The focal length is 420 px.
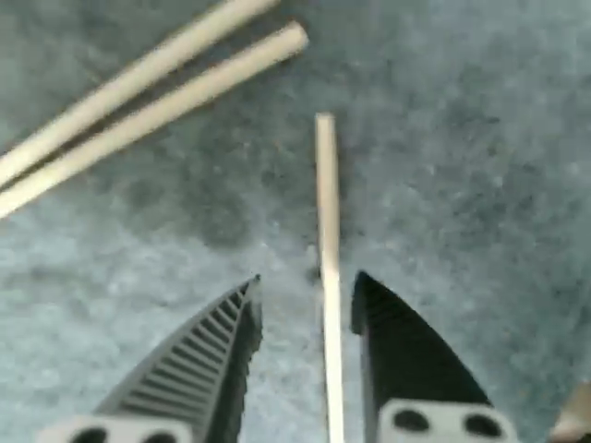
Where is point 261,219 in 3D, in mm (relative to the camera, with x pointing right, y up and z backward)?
(-10, 1, -133)

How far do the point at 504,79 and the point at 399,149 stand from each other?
0.03 metres

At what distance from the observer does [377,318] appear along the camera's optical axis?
10.6cm

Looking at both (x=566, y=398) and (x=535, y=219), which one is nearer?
(x=535, y=219)

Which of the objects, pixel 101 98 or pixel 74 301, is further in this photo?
pixel 74 301

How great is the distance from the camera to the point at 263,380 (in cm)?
16.0

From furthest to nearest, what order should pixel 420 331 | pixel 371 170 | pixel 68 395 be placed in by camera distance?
pixel 68 395 → pixel 371 170 → pixel 420 331

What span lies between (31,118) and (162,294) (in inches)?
2.61

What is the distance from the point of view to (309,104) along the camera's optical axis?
0.390 ft

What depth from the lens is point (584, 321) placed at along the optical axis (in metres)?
0.15

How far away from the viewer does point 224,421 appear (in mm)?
84

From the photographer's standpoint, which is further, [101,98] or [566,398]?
[566,398]

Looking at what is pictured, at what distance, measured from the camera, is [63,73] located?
114mm

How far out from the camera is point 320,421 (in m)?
0.17

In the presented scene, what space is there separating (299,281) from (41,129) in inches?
3.56

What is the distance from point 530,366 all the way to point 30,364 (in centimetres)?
18.8

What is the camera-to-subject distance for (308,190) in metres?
0.13

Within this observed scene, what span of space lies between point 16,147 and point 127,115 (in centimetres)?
3.4

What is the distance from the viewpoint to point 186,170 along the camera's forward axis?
126 mm

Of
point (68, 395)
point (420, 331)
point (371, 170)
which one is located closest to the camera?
point (420, 331)

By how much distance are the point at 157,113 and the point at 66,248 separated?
5.6cm

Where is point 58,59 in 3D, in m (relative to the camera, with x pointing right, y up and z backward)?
(-0.063, 0.044, -0.112)

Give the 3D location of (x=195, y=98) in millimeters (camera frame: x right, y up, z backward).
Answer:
(-27, 34, -114)
